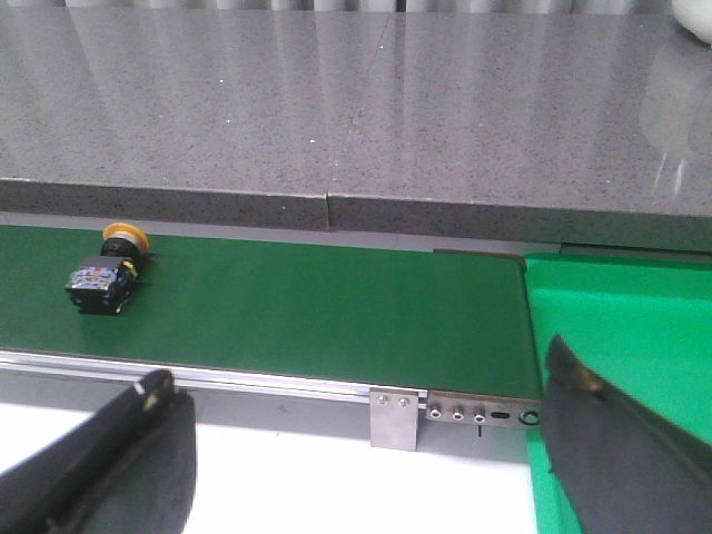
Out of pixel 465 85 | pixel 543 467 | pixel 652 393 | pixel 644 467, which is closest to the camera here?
pixel 644 467

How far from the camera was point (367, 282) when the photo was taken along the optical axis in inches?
17.93

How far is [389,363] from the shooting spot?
1.275 ft

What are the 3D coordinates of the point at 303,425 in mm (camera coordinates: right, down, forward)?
(-39, 135, 433)

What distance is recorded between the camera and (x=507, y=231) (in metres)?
0.513

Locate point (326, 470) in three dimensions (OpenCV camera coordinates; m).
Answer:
(-0.019, 0.158, 0.403)

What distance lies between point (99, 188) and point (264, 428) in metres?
0.295

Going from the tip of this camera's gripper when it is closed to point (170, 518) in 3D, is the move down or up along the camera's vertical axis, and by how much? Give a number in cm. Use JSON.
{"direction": "down", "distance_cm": 1.9}

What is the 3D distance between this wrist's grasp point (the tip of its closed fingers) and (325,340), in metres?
0.292

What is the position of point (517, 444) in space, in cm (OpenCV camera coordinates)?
(12.4, 14.3, 41.4)

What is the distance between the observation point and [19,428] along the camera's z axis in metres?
0.438

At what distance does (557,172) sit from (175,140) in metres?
0.411

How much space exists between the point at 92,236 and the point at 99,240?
0.42 inches

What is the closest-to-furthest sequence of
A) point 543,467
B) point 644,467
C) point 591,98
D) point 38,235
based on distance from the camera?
point 644,467, point 543,467, point 38,235, point 591,98

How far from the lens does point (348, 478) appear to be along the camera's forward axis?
0.397 metres

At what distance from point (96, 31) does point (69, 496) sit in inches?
41.85

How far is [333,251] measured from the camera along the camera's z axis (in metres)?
0.485

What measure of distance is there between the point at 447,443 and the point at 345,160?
29.7 cm

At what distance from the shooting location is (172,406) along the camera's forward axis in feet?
0.346

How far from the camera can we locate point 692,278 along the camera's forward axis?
1.687ft

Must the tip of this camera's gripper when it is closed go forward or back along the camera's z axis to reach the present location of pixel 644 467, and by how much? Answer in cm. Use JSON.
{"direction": "back", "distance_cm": 3.8}

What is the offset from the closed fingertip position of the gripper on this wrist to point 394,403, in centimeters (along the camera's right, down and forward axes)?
(2.6, 7.1, 26.1)

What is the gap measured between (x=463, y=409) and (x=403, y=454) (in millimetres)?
72

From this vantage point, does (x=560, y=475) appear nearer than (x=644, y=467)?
No

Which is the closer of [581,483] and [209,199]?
[581,483]

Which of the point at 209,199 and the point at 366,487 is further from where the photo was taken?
the point at 209,199

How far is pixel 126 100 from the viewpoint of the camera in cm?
71.3
